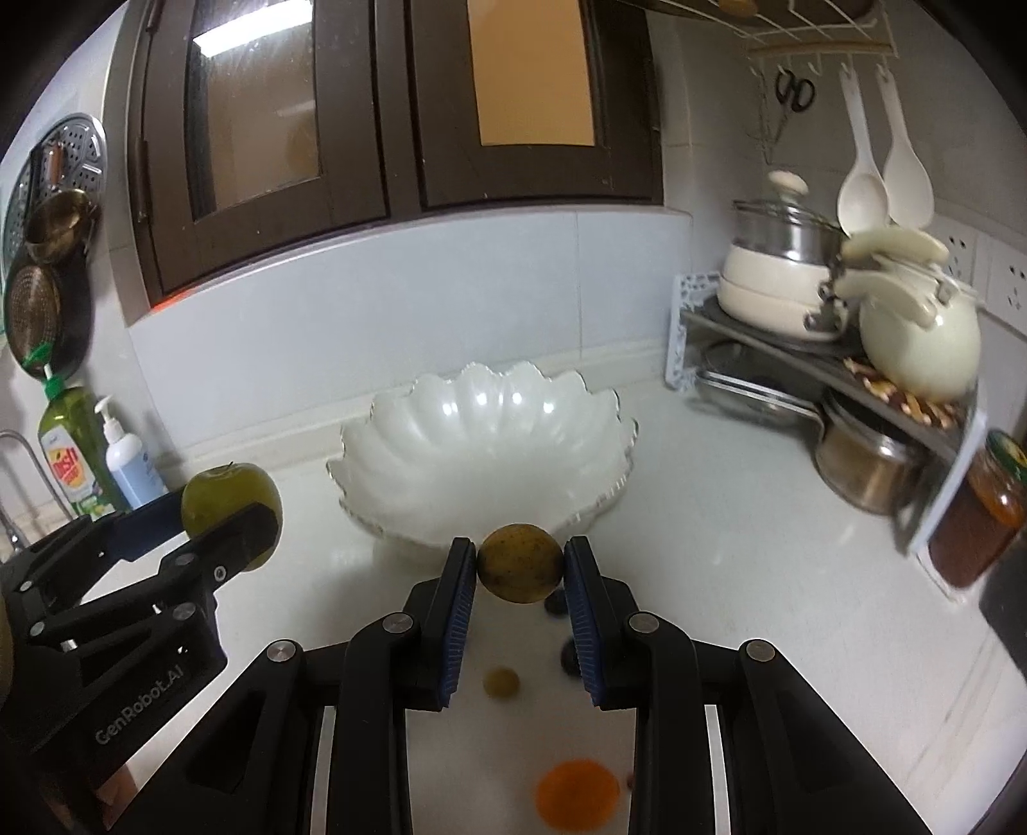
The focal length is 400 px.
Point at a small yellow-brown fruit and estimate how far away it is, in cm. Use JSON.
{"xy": [520, 565], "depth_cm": 11.5}
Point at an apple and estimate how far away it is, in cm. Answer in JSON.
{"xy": [223, 501], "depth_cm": 11.9}
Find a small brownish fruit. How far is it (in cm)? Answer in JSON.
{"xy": [500, 681], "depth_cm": 21.6}
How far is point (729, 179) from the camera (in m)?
0.44
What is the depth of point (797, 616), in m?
0.23
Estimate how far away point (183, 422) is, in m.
0.39
